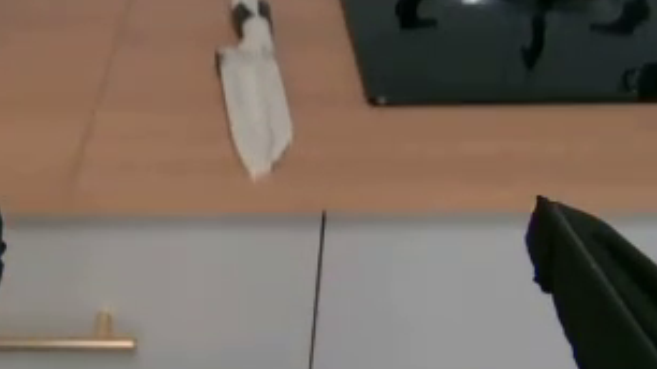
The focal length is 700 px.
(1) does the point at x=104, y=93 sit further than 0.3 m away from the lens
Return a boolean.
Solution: true
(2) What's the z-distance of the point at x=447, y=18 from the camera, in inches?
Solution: 24.2 in
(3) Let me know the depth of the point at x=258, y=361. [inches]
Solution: 22.4 in
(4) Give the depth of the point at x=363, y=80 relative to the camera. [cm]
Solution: 52.6 cm
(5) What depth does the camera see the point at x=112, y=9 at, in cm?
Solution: 60.1 cm
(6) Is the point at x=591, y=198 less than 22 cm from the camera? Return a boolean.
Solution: false
